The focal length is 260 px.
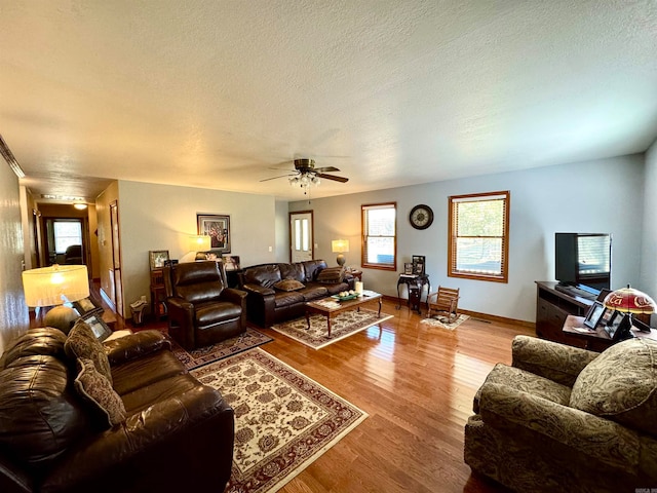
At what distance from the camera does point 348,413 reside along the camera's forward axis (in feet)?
7.26

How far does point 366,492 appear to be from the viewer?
155cm

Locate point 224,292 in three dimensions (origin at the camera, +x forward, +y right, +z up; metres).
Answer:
(4.04, -1.60, -0.70)

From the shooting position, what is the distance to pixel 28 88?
1.63 m

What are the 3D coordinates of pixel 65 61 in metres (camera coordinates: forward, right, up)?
(1.39, -1.39, 0.98)

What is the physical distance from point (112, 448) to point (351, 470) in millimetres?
1346

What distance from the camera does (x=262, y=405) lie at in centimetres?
232

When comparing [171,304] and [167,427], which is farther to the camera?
[171,304]

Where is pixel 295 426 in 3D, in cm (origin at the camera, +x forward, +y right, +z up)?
(206, -26, -141)

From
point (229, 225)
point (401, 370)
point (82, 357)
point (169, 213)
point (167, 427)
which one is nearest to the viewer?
point (167, 427)

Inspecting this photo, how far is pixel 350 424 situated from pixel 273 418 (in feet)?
2.06

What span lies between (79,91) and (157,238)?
11.5 ft

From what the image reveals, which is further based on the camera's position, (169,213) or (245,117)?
(169,213)

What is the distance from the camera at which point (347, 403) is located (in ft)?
7.70

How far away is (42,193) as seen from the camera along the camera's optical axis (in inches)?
228

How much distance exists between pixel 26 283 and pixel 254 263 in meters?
4.18

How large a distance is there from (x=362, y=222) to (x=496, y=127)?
399 cm

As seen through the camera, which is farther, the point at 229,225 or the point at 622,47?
the point at 229,225

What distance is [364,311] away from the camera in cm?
495

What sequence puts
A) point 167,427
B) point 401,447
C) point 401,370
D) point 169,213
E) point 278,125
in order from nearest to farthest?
point 167,427 → point 401,447 → point 278,125 → point 401,370 → point 169,213

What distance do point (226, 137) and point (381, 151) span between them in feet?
5.61

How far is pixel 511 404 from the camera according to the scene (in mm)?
1399

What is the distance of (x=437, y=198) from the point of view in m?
5.08
